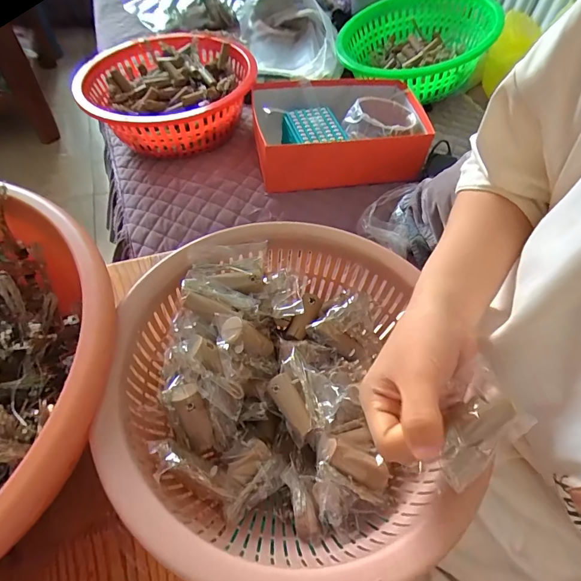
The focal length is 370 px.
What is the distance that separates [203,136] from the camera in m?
0.68

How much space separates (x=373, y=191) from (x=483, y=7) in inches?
22.08

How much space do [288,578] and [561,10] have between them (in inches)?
52.25

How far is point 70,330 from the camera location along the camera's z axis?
1.113ft

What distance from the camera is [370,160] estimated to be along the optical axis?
2.189ft

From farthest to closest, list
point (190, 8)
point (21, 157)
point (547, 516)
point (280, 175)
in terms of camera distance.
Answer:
point (21, 157)
point (190, 8)
point (280, 175)
point (547, 516)

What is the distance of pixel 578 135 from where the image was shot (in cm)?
22.8

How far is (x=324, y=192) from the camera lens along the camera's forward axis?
69.9 cm

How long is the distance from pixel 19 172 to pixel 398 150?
157.4 cm

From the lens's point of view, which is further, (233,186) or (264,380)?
(233,186)

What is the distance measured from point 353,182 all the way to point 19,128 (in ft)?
4.40

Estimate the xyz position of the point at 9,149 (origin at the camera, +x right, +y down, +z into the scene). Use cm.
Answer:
(-106.8, -53.7, 142.7)

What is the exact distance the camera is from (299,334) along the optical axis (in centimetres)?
34.8

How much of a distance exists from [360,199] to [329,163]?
0.318 feet

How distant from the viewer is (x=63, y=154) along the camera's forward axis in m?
1.41

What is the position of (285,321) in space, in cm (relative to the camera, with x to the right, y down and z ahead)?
(-0.5, 2.9, 35.4)

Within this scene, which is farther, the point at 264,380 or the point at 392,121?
the point at 392,121

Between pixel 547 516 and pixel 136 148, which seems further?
pixel 136 148

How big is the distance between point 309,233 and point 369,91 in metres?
0.53

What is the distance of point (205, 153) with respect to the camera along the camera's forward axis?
28.22 inches

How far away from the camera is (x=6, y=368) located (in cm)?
30.1

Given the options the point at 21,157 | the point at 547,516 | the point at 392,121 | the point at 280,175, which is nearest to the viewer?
the point at 547,516

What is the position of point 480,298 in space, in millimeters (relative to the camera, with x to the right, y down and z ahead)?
(137, 6, 271)
